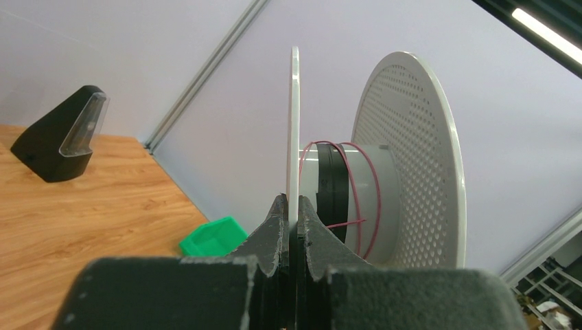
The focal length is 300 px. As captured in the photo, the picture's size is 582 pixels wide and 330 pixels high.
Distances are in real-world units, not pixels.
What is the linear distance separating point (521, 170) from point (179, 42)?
3.123ft

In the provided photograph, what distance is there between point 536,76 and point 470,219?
15.02 inches

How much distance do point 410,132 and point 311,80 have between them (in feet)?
2.528

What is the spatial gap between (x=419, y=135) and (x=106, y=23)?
0.739 m

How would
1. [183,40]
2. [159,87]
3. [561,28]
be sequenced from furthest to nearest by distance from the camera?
[561,28] → [159,87] → [183,40]

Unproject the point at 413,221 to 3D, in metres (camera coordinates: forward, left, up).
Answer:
(0.148, -0.058, -0.027)

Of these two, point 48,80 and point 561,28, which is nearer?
point 48,80

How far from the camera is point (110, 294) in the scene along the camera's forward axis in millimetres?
31

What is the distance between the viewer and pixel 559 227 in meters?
0.695

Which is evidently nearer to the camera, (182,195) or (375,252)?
(375,252)

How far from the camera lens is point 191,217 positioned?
0.842 m

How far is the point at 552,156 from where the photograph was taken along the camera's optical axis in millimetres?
705

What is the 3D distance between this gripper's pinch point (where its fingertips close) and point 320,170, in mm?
37

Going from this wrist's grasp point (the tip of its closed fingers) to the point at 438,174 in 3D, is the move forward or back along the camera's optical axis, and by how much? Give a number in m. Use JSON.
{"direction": "back", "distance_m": 0.021}

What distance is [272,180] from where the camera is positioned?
921mm

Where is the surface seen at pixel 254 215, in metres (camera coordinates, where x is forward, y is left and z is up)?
(0.940, 0.133, -0.151)

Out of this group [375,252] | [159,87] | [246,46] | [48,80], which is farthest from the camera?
[246,46]

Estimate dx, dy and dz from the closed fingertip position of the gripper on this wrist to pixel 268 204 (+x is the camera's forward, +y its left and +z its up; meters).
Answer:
(0.776, 0.085, -0.097)

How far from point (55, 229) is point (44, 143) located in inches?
7.06

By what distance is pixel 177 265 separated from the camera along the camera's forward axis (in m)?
0.034

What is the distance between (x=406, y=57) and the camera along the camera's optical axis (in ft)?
0.515

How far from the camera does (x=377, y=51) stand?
82.8 centimetres

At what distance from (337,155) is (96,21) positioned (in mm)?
686

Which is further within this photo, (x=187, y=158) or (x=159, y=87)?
(x=187, y=158)

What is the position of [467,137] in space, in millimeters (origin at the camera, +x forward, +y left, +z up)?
(760, -440, 77)

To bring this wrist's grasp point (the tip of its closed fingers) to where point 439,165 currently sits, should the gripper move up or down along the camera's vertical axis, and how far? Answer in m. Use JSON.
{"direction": "up", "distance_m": 0.018}

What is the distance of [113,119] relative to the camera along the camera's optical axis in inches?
32.96
